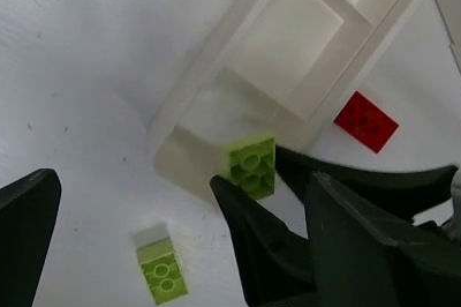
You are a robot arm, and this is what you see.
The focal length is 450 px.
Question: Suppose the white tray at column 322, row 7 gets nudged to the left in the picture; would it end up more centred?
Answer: Yes.

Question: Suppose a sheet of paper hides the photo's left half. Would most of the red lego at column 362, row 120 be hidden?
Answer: No.

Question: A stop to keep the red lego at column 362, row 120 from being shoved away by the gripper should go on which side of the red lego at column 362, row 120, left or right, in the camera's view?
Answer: Right.

